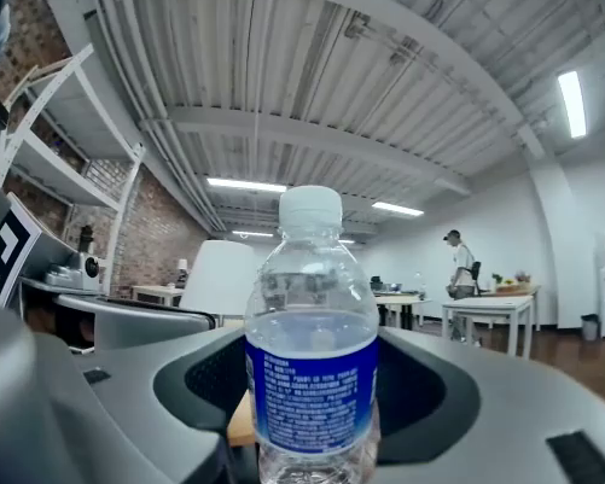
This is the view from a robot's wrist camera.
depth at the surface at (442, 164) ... 2.39 meters
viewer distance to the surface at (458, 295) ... 1.79 meters
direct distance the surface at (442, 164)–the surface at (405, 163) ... 0.91 meters
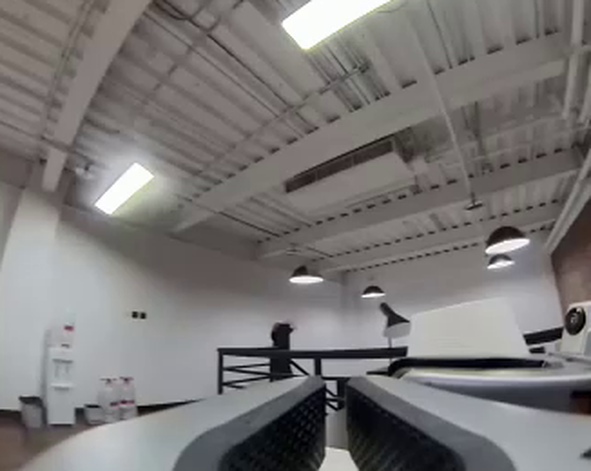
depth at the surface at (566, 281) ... 3.54 meters
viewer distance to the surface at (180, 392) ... 3.41 meters
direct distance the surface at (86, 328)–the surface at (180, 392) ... 1.53 meters
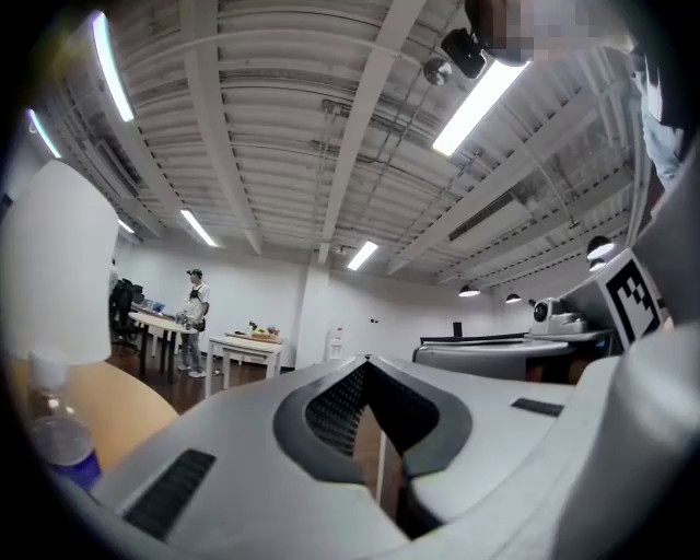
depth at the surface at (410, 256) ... 3.37 meters
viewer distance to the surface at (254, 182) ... 1.95 meters
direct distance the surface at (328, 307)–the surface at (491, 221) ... 3.53 meters
